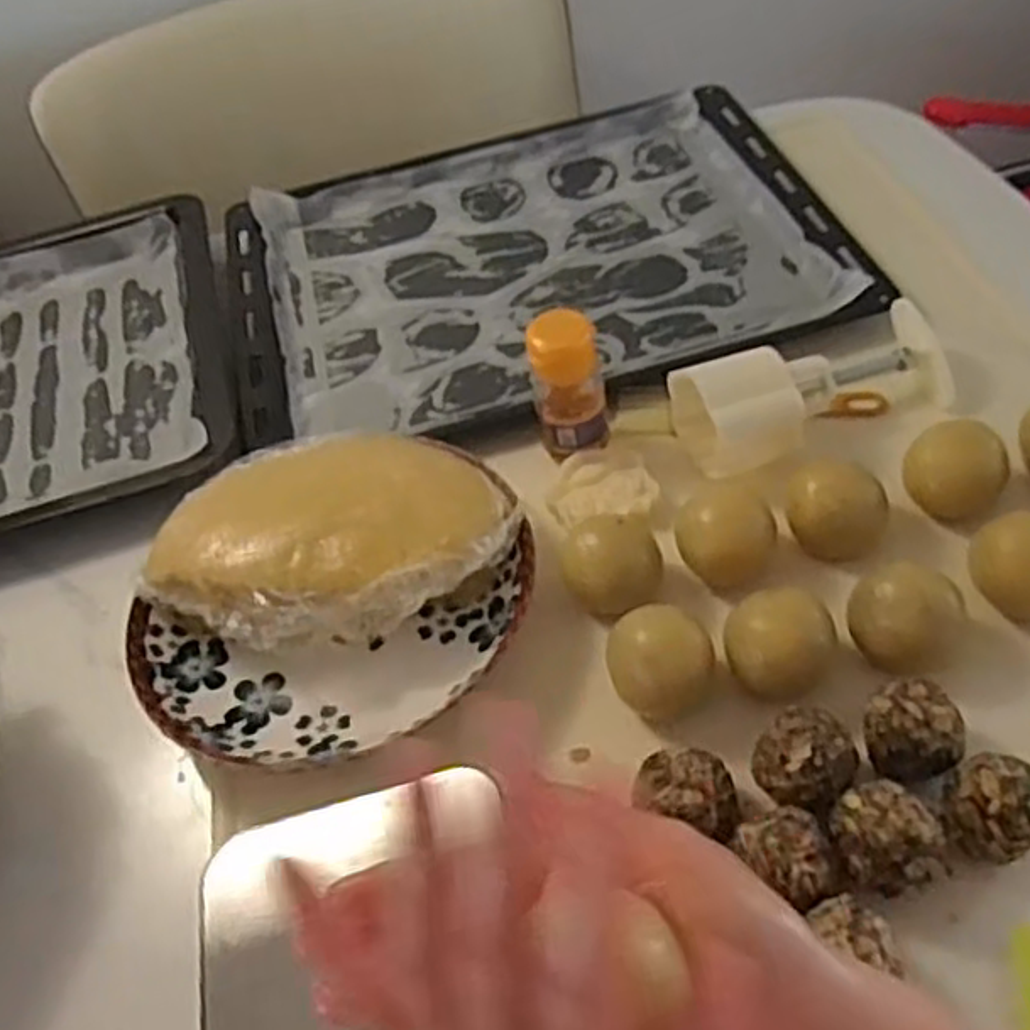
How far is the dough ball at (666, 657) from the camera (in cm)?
46.1
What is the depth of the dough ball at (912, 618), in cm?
46.7
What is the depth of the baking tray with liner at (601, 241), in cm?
71.2
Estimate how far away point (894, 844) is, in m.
0.378
